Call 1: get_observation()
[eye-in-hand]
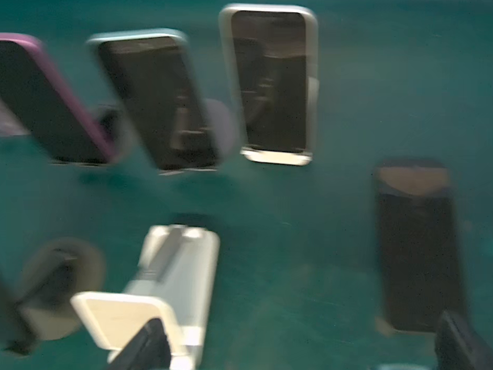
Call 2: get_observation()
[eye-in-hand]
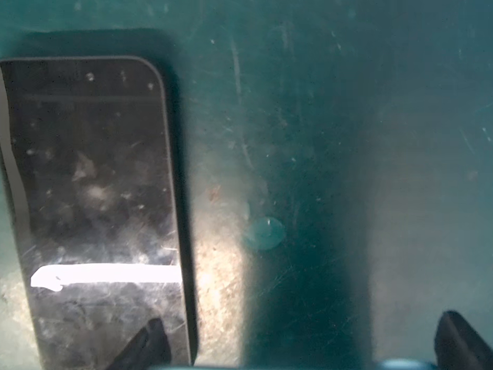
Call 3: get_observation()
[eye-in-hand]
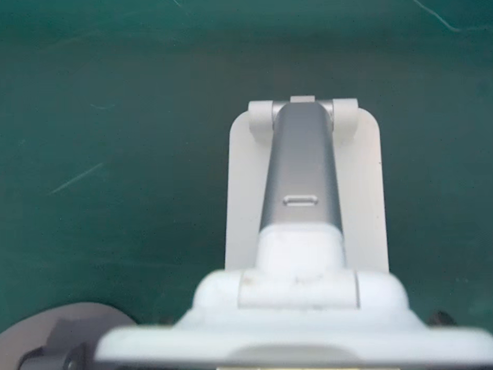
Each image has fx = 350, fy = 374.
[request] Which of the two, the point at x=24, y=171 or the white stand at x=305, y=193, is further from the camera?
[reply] the point at x=24, y=171
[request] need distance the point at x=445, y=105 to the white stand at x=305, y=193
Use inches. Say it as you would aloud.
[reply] four inches
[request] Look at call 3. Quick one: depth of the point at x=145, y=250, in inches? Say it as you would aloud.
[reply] six inches
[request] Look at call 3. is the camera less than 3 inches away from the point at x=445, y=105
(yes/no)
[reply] no
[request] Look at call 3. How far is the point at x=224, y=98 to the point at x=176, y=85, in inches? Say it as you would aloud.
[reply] one inch
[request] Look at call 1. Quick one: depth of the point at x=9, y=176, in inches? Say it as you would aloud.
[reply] seventeen inches
